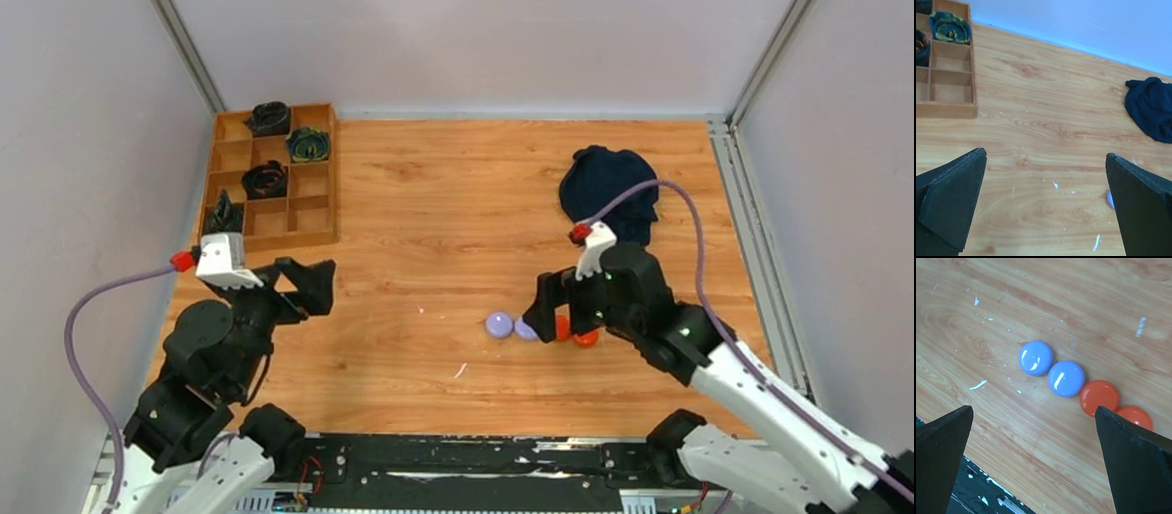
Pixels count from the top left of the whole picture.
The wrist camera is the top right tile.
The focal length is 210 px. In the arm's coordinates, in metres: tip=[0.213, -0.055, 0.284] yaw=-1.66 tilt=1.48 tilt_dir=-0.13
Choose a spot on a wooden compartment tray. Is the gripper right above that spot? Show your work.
Wooden compartment tray: pixel (924, 109)
Spot straight below the gripper: (988, 223)
Gap right in the picture ~ -0.156 m
Gap up in the picture ~ 0.179 m
Picture right, in the arm's axes = (cos(yaw), sin(yaw)) = (cos(-1.66), sin(-1.66)) = (-0.089, -0.996)
Picture up, in the arm's axes = (-sin(yaw), cos(yaw)) = (0.996, -0.089)
Move = gap right * picture right + gap up * picture up = -0.156 * (-0.089, -0.996) + 0.179 * (0.996, -0.089) = (0.192, 0.139) m
New position = tip + move = (0.213, -0.055) + (0.192, 0.139) = (0.405, 0.084) m
Length of the move = sqrt(0.192**2 + 0.139**2) = 0.237 m
Lined up (within 0.02 m)? 0.237 >= 0.02, so no
